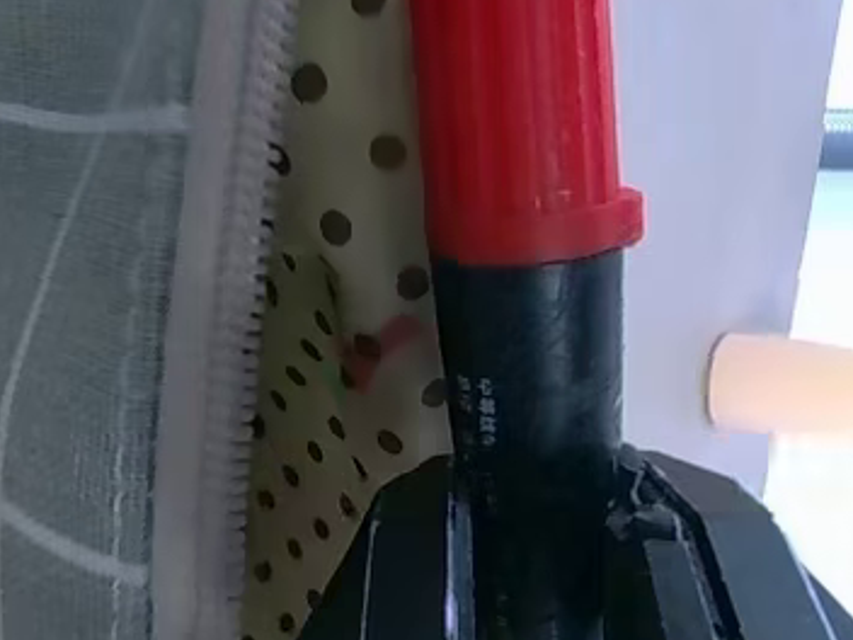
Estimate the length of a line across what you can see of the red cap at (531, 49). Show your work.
Physical size: about 1.7 cm
Edge pixels: (415, 59), (611, 43)
Size in pixels = sqrt((611 - 415)^2 + (59 - 43)^2) = 197 px
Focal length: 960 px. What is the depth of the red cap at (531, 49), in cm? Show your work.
Depth = focal length * physical size / size in pixels = 960 * 1.7 / 197 = 8.3 cm
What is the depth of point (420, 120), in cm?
8.5
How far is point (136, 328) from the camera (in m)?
0.09
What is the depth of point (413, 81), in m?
0.09
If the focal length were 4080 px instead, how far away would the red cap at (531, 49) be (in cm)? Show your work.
Depth = focal length * physical size / size in pixels = 4080 * 1.7 / 197 = 35.2 cm
